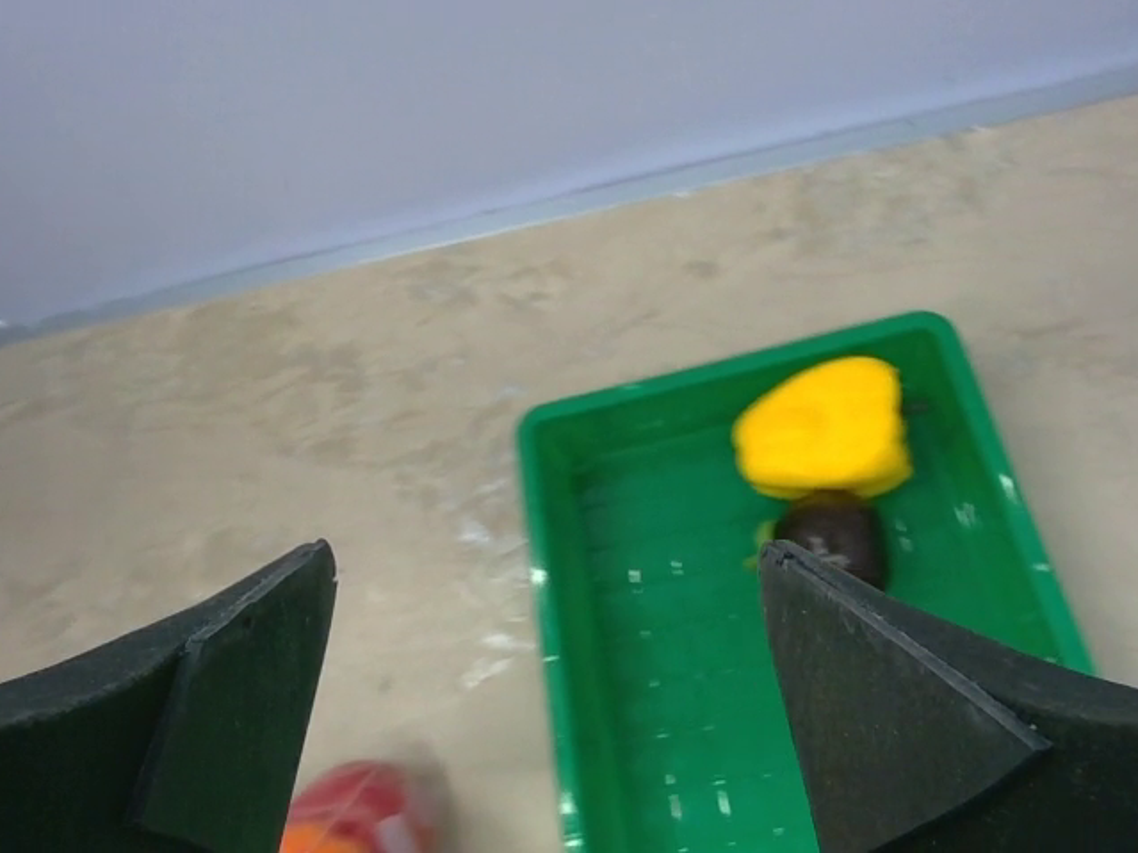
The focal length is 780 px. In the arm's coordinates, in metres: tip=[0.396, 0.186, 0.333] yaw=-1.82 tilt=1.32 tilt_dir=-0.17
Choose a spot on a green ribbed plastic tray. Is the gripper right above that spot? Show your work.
Green ribbed plastic tray: pixel (645, 513)
Going straight down, the gripper lands at: (725, 749)
Gap right in the image ~ -0.034 m
Gap up in the image ~ 0.135 m
Image right, in the arm's axes = (cos(yaw), sin(yaw)) = (cos(-1.82), sin(-1.82)) = (-0.247, -0.969)
Image up, in the arm's axes = (-sin(yaw), cos(yaw)) = (0.969, -0.247)
Move = gap right * image right + gap up * image up = -0.034 * (-0.247, -0.969) + 0.135 * (0.969, -0.247) = (0.139, 0.000) m
New position = tip + move = (0.396, 0.186) + (0.139, 0.000) = (0.535, 0.186) m
Distance to move = sqrt(0.139**2 + 0.000**2) = 0.139 m
Lined up (within 0.02 m)? 0.139 >= 0.02, so no
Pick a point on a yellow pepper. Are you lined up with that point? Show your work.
Yellow pepper: pixel (818, 435)
Going straight down, the gripper lands at: (725, 749)
Gap right in the image ~ 0.070 m
Gap up in the image ~ 0.144 m
Image right, in the arm's axes = (cos(yaw), sin(yaw)) = (cos(-1.82), sin(-1.82)) = (-0.247, -0.969)
Image up, in the arm's axes = (-sin(yaw), cos(yaw)) = (0.969, -0.247)
Move = gap right * image right + gap up * image up = 0.070 * (-0.247, -0.969) + 0.144 * (0.969, -0.247) = (0.122, -0.103) m
New position = tip + move = (0.396, 0.186) + (0.122, -0.103) = (0.518, 0.083) m
Distance to move = sqrt(0.122**2 + (-0.103)**2) = 0.160 m
Lined up (within 0.02 m)? 0.160 >= 0.02, so no
